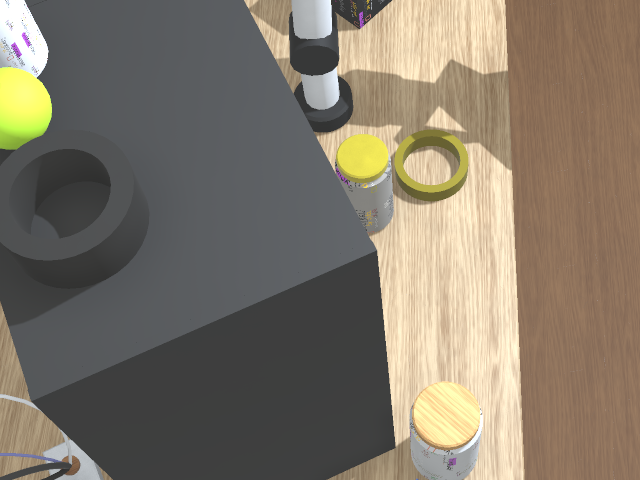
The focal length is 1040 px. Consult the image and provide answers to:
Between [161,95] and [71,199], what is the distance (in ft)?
0.376

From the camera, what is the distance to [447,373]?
126.7cm

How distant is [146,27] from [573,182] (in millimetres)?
1420

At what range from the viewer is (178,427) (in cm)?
89.6

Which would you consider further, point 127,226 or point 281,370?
point 281,370

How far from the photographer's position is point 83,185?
82.1cm

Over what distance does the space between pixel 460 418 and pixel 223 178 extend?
426 millimetres

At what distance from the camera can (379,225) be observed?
134.6 centimetres

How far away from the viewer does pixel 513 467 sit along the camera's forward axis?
1.207 metres

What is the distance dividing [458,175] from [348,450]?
0.407 metres

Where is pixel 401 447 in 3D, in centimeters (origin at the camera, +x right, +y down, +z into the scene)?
(9.6, 24.5, 123.0)

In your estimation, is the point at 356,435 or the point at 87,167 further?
the point at 356,435

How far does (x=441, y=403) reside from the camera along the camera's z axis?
1098 millimetres

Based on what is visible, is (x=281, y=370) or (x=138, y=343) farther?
(x=281, y=370)

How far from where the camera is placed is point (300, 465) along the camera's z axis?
3.714 feet

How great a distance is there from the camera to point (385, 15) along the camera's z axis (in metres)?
1.527

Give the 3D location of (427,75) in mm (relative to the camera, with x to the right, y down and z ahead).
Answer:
(152, -232, 1471)
